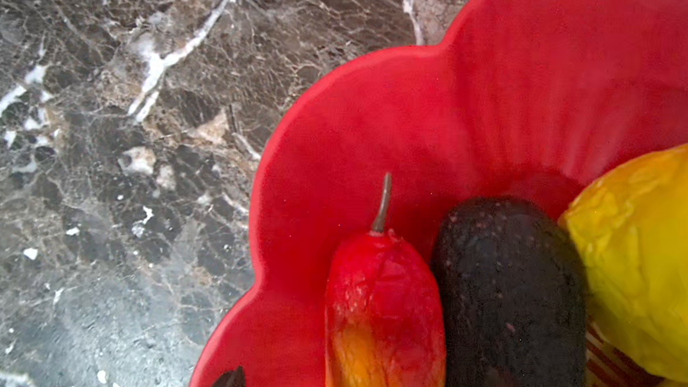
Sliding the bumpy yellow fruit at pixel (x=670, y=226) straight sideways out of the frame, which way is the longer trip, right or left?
left
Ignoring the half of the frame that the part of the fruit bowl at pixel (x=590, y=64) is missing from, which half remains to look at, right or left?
right
